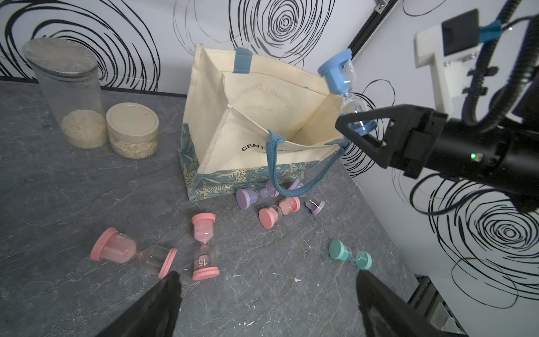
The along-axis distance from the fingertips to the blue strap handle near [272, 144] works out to 19.4 centimetres.
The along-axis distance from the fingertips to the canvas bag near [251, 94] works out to 36.9 centimetres.
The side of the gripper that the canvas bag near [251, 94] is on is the left.
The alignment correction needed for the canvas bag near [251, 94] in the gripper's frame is 3.4 centimetres left and 4.1 centimetres up.
